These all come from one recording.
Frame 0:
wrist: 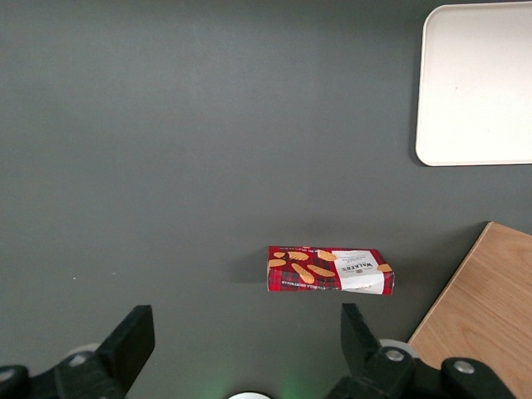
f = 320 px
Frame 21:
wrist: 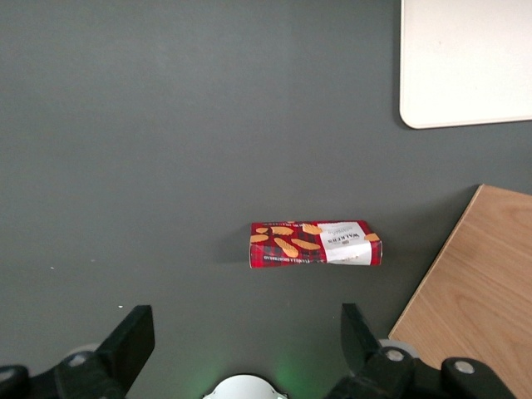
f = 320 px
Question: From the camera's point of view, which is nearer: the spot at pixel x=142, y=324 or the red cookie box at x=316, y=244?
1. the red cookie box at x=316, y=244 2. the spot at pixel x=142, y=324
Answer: 2. the spot at pixel x=142, y=324

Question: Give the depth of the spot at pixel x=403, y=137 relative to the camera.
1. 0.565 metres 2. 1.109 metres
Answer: 1. 0.565 metres

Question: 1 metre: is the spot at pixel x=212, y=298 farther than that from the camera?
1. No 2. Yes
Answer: 1. No

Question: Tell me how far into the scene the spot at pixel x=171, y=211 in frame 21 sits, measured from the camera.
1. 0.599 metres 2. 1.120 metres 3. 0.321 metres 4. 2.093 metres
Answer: 1. 0.599 metres

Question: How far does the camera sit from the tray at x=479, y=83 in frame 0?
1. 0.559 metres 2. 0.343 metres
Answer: 1. 0.559 metres

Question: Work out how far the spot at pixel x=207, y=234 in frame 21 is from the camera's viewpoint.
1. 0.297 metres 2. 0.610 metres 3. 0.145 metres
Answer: 2. 0.610 metres

